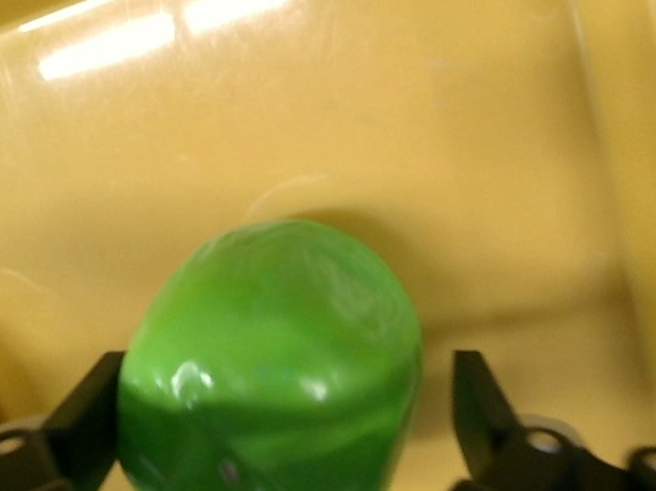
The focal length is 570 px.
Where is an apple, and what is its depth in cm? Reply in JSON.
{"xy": [272, 384], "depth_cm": 11.7}
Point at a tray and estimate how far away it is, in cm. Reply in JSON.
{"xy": [286, 113], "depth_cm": 16.0}
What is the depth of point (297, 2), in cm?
15.6
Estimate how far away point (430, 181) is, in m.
0.157
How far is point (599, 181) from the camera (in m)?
0.150
